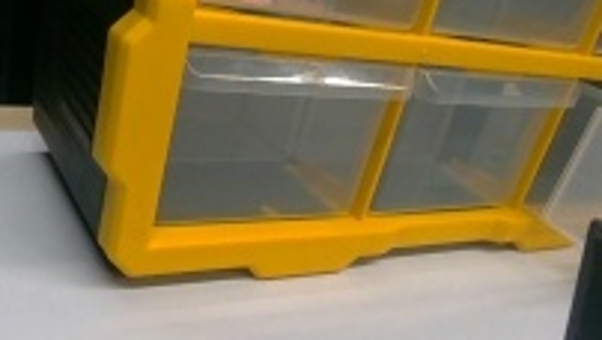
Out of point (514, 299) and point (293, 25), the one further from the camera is point (514, 299).
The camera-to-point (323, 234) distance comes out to 31.9 centimeters.
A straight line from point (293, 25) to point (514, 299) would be 19.7 centimeters long.
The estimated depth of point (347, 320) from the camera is 30.1 centimeters.
